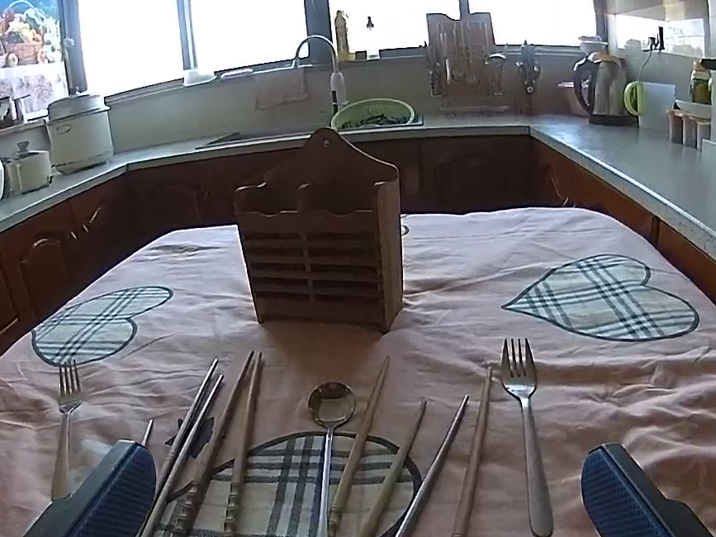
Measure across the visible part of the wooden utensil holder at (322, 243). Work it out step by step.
Real size ≈ 18.3 cm
Opposite edges: (314, 132), (321, 321)
Apparent size = √((321 − 314)² + (321 − 132)²) = 189 px
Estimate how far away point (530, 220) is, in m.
0.71
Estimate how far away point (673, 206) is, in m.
0.58
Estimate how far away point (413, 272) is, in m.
0.57
